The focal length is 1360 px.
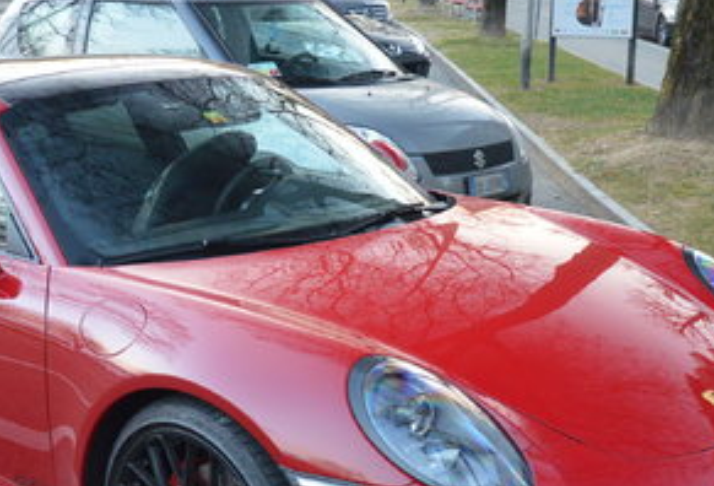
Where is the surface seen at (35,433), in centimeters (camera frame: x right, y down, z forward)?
(-87, 51, 362)

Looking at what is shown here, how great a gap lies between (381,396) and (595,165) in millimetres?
8283

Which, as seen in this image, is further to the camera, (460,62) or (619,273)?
(460,62)

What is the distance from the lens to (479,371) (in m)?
3.18

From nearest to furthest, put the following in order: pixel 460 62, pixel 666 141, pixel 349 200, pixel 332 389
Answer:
1. pixel 332 389
2. pixel 349 200
3. pixel 666 141
4. pixel 460 62

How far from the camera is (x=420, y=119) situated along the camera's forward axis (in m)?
8.34

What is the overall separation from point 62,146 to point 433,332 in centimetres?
134

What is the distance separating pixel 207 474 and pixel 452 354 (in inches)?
25.9

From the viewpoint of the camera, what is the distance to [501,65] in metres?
21.0

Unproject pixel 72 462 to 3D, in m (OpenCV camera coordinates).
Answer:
(-0.74, 0.57, 3.51)

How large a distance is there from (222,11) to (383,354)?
6.56 metres

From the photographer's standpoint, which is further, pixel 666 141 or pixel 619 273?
pixel 666 141

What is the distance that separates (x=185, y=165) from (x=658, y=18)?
2481 cm

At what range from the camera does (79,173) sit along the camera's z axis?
12.8 feet

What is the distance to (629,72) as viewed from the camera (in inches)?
713

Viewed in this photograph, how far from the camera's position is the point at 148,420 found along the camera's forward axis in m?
3.28

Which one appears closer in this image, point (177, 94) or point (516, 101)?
point (177, 94)

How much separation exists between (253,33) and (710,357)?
6209mm

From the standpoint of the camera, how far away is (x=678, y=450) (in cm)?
312

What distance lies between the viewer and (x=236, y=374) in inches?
123

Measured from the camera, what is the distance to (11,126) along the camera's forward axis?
3996mm

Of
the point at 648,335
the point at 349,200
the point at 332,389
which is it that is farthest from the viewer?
the point at 349,200

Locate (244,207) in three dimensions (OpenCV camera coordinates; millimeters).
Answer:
(-336, -105, 4021)
